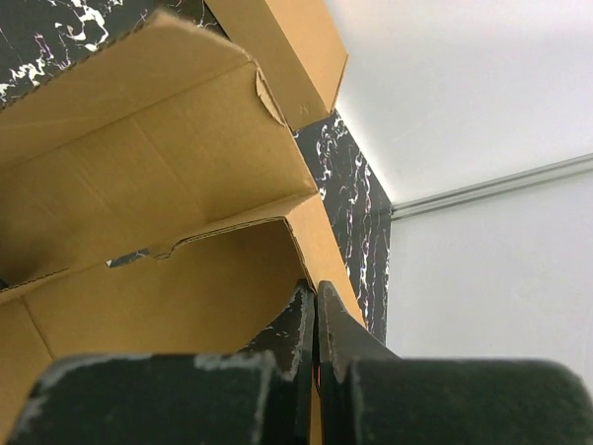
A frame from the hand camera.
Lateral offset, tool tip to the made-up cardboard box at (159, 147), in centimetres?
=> About 6.7 cm to the left.
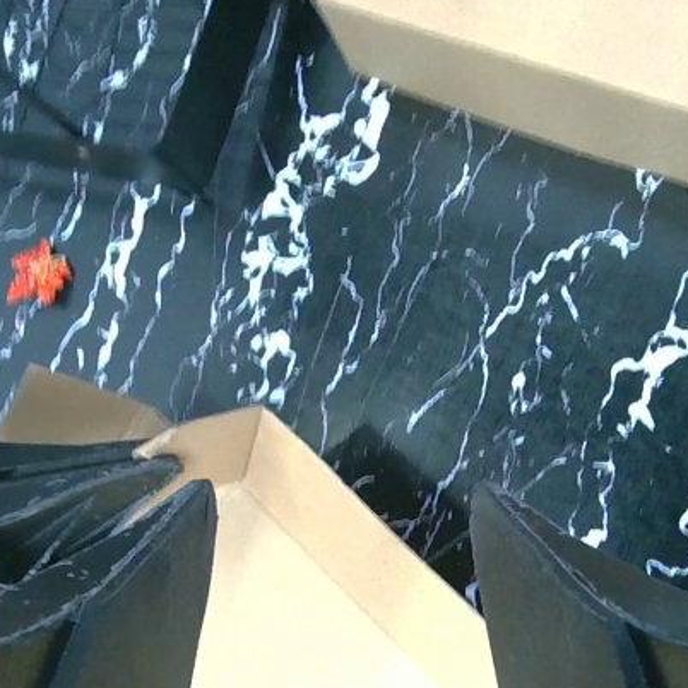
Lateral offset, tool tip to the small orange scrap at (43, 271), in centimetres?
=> About 19.9 cm to the left.
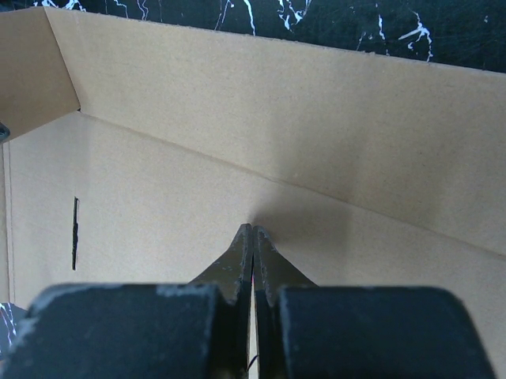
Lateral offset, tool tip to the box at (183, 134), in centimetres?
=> About 3.5 cm to the left.
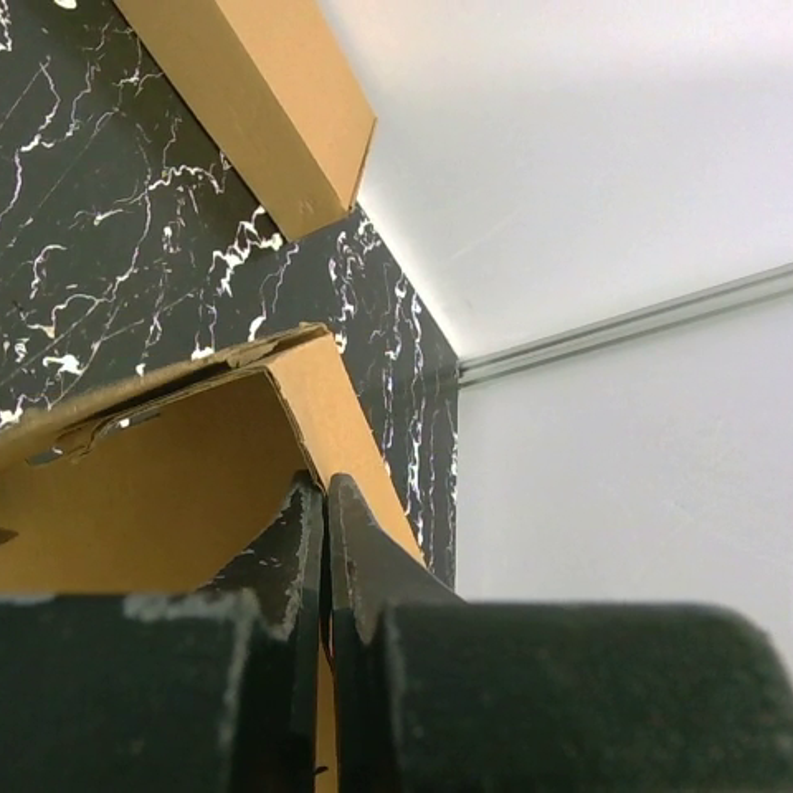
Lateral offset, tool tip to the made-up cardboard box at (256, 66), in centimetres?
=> About 4.8 cm to the left.
